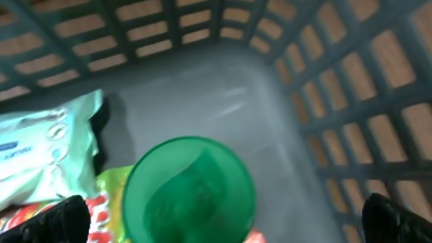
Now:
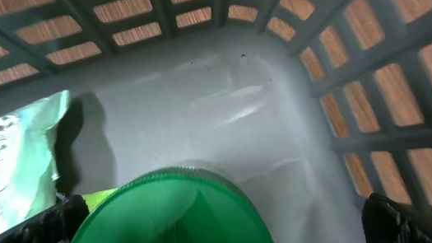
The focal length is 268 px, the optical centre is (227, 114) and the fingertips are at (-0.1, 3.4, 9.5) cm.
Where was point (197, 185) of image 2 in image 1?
[203, 143]
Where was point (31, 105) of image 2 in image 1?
[76, 99]
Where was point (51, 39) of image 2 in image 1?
[94, 52]
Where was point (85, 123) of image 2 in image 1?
[112, 116]
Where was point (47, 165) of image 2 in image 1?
[89, 144]
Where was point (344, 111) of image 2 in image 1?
[305, 105]
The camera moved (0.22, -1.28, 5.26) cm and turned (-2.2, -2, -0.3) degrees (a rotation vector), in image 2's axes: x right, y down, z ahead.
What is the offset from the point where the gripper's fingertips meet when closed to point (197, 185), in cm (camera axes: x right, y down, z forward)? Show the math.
In image 1: (203, 143)
Lens distortion: small
Without the rotation = (203, 143) rotated by (2.2, 2, 0.3) degrees = (212, 132)
Shift in y = 132 - 185 = -53 px
Pixels from centre = 132 - 114 = 18 px
Depth = (focal length · move down - pixels from centre · move ahead) / shift = (268 · (-1.28) - 18 · 5.26) / (-53) = (-343.04 - 94.68) / (-53) = -437.72 / (-53) = 8.3 cm
Right of the camera = (x - centre x) · depth / focal length = (197 - 227) · 8.3 / 268 = -0.9 cm
Down from the camera = (y - centre y) · depth / focal length = (185 - 114) · 8.3 / 268 = 2.2 cm
Offset = (right, down, depth) - fingertips = (-0.9, 2.2, 8.3) - (-0.1, 3.4, 9.5) = (-0.8, -1.2, -1.2) cm
Would closing now pinch that exact spot? maybe
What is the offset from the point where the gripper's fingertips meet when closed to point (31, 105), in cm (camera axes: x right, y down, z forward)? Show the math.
In image 1: (76, 99)
Lens distortion: small
Without the rotation = (76, 99) rotated by (2.2, 2, 0.3) degrees = (88, 88)
Shift in x = 88 - 31 = 57 px
Pixels from centre = 88 - 227 = -139 px
Depth = (focal length · move right - pixels from centre · move ahead) / shift = (268 · 0.22 - (-139) · 5.26) / 57 = (58.96 - (-731.14)) / 57 = 790.1 / 57 = 13.9 cm
Right of the camera = (x - centre x) · depth / focal length = (31 - 227) · 13.9 / 268 = -10.2 cm
Down from the camera = (y - centre y) · depth / focal length = (105 - 114) · 13.9 / 268 = -0.5 cm
Offset = (right, down, depth) - fingertips = (-10.2, -0.5, 13.9) - (-0.1, 3.4, 9.5) = (-10.1, -3.9, 4.4) cm
Would closing now pinch that exact spot? no
